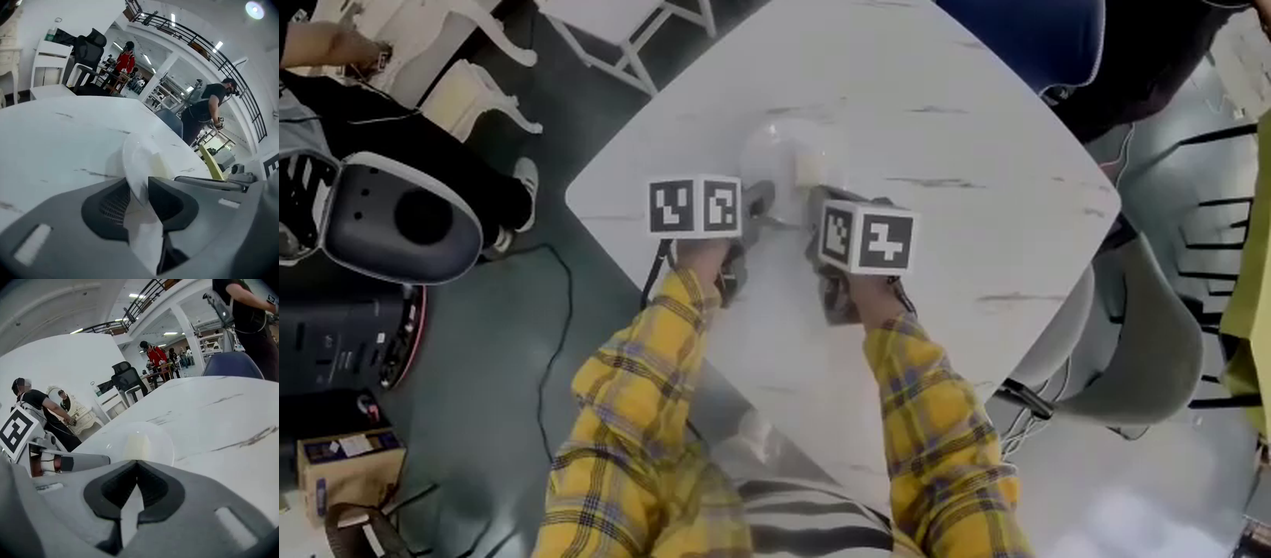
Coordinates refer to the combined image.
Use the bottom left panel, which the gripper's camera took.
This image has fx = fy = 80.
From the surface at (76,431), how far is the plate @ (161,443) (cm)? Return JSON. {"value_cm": 148.1}
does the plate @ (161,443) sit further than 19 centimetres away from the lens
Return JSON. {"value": false}
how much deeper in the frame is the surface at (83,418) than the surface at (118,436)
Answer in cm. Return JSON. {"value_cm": 95.0}
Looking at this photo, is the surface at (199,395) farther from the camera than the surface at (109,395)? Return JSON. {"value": false}
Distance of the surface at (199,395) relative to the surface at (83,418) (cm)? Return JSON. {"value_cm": 145.3}
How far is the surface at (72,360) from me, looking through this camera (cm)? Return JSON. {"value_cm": 111.8}
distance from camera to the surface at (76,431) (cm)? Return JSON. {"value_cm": 115.9}
